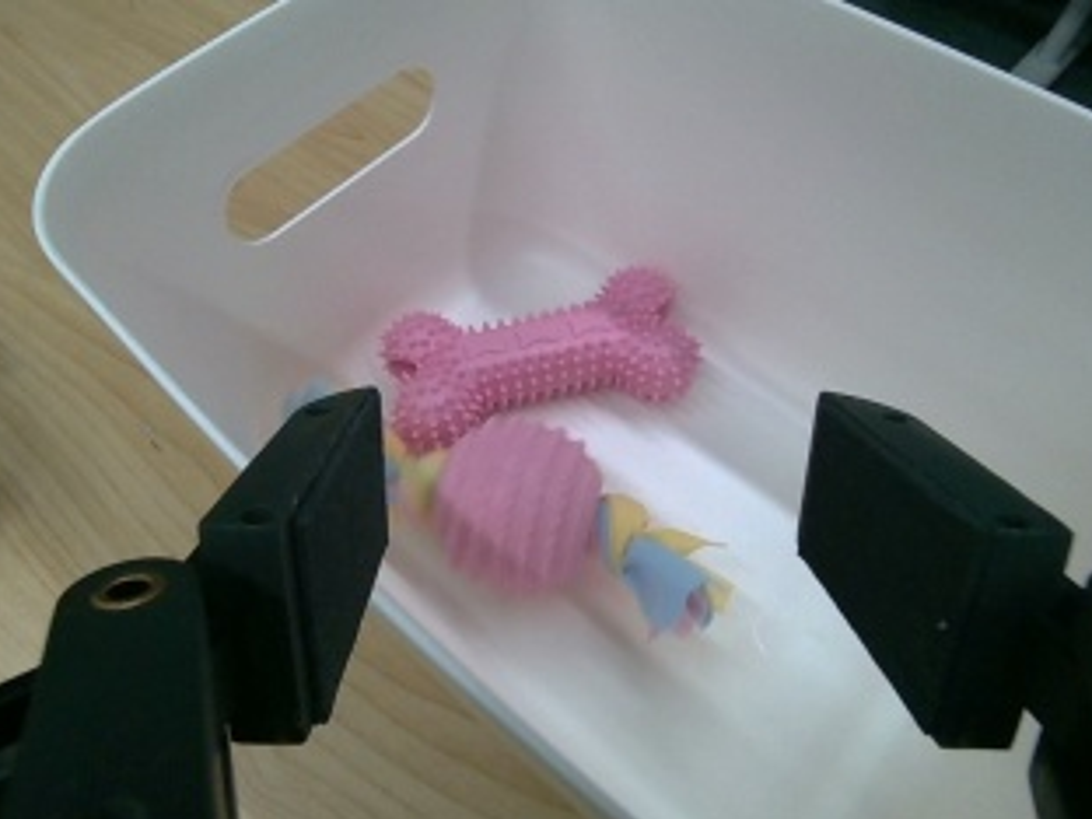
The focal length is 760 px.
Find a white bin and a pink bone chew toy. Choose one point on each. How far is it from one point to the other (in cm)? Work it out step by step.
White bin: pixel (946, 253), depth ~ 21.5 cm
Pink bone chew toy: pixel (600, 344), depth ~ 28.2 cm
Difference across the image ~ 9.5 cm
Depth difference = 28.2 - 21.5 = 6.7 cm
Straight-line distance = sqrt(difference across the image**2 + depth difference**2) = sqrt(9.5**2 + 6.7**2) = 11.6 cm
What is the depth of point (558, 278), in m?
0.33
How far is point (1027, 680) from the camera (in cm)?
7.4
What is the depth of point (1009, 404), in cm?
22.7
